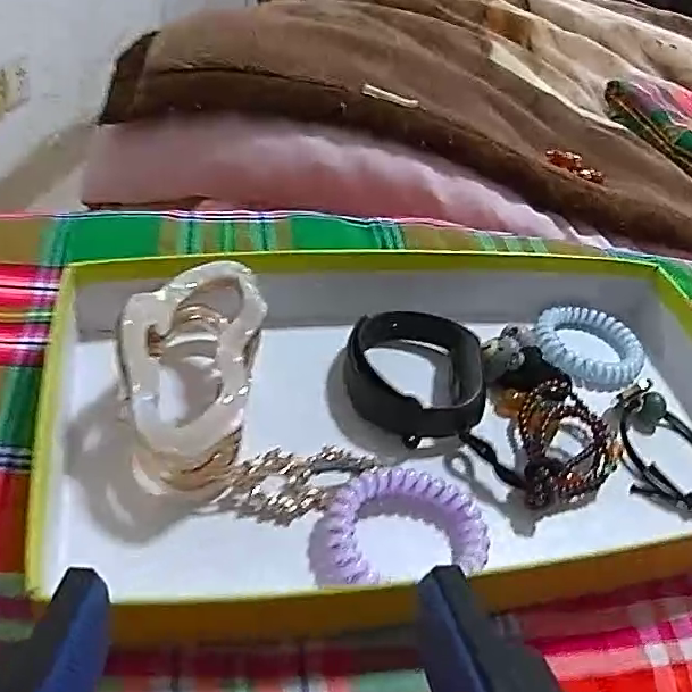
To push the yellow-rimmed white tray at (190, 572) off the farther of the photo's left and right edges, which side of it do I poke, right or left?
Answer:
left
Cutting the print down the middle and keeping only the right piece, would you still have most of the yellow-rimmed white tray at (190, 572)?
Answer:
no
